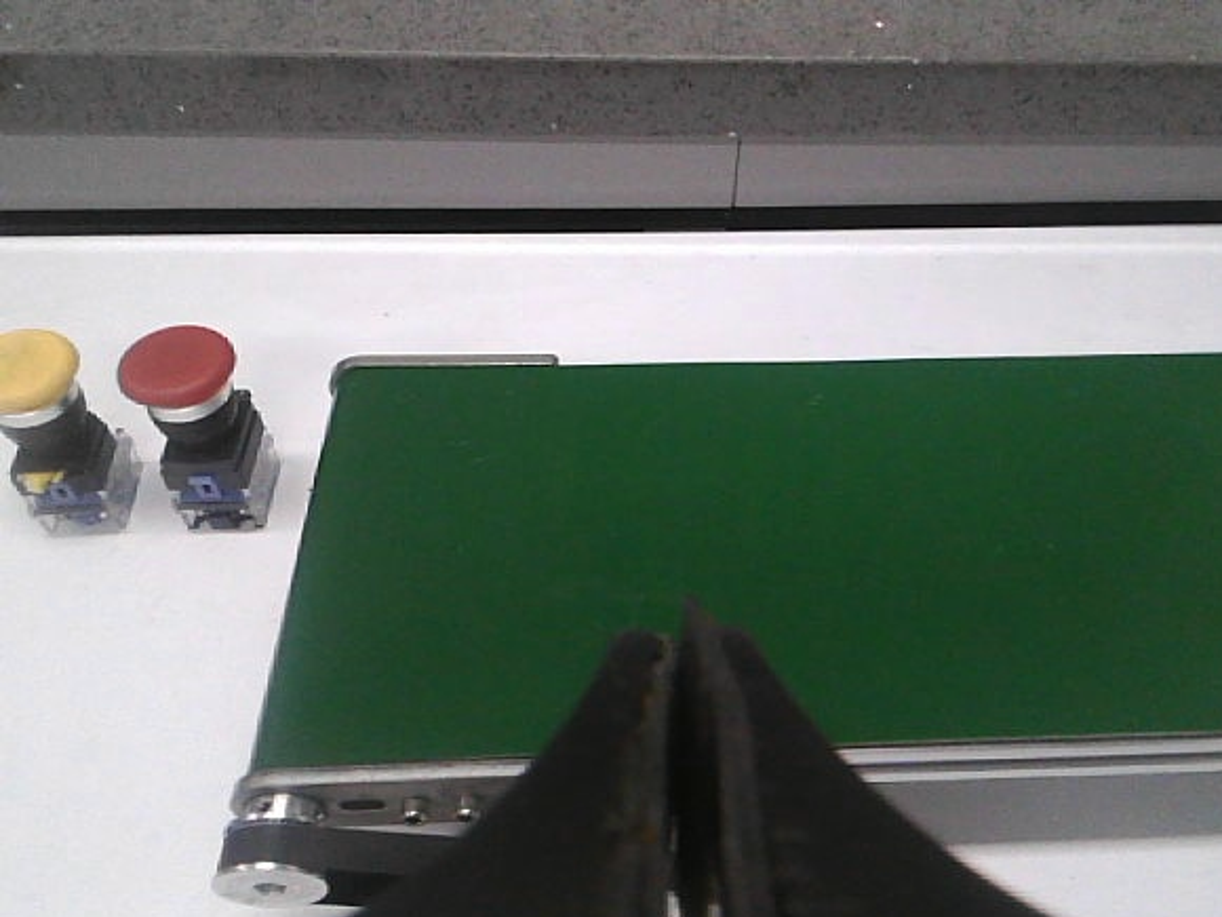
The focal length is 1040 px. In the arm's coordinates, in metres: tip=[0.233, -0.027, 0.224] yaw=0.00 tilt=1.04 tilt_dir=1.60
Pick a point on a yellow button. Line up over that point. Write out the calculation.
Yellow button: at (38, 363)
Where the gripper would land: below the image
Error right in the image ≈ -0.216 m
Error up in the image ≈ 0.199 m
Image right, in the arm's axes = (cos(yaw), sin(yaw)) = (cos(0.00), sin(0.00)) = (1.000, 0.000)
Image up, in the arm's axes = (-sin(yaw), cos(yaw)) = (0.000, 1.000)
Move = error right * image right + error up * image up = -0.216 * (1.000, 0.000) + 0.199 * (0.000, 1.000) = (-0.216, 0.199) m
Goal = tip + move = (0.233, -0.027) + (-0.216, 0.199) = (0.017, 0.172) m
Distance to move = sqrt((-0.216)^2 + 0.199^2) = 0.294 m
Lined up to begin with (within 0.02 m)? 0.294 >= 0.02, so no
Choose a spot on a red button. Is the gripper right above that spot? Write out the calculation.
Red button: at (175, 367)
Where the gripper would land: below the image
Error right in the image ≈ -0.171 m
Error up in the image ≈ 0.199 m
Image right, in the arm's axes = (cos(yaw), sin(yaw)) = (cos(0.00), sin(0.00)) = (1.000, 0.000)
Image up, in the arm's axes = (-sin(yaw), cos(yaw)) = (0.000, 1.000)
Move = error right * image right + error up * image up = -0.171 * (1.000, 0.000) + 0.199 * (0.000, 1.000) = (-0.171, 0.199) m
Goal = tip + move = (0.233, -0.027) + (-0.171, 0.199) = (0.062, 0.172) m
Distance to move = sqrt((-0.171)^2 + 0.199^2) = 0.262 m
Lined up (within 0.02 m)? 0.262 >= 0.02, so no
